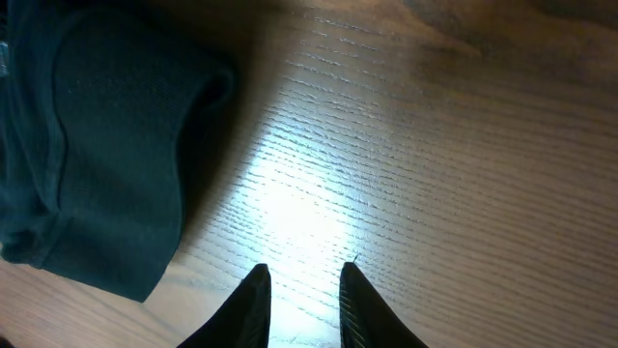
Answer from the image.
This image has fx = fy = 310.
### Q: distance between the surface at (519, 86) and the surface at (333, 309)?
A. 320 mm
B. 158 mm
B. 158 mm

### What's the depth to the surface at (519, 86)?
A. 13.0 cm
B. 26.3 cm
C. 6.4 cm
A. 13.0 cm

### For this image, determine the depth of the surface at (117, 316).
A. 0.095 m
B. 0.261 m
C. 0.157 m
B. 0.261 m

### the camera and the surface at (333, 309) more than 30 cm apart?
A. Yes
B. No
B. No

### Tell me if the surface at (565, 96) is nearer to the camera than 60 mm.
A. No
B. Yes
A. No

